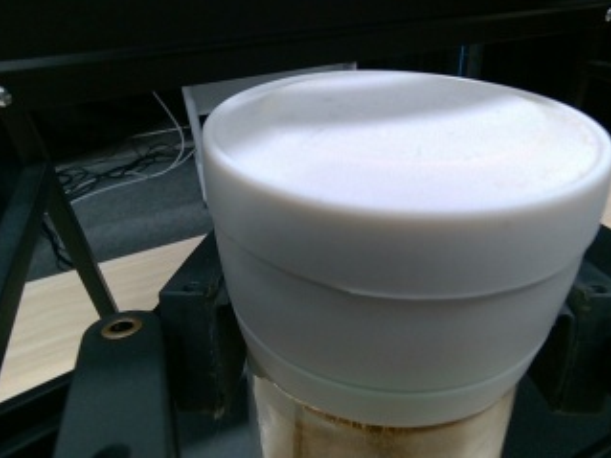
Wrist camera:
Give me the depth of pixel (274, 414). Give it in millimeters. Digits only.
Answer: 77
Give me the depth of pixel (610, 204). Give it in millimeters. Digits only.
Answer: 382
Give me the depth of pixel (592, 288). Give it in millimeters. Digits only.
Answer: 70
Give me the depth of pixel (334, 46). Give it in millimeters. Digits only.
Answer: 235
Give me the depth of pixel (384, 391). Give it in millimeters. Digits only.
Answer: 60
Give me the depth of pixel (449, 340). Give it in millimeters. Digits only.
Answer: 54
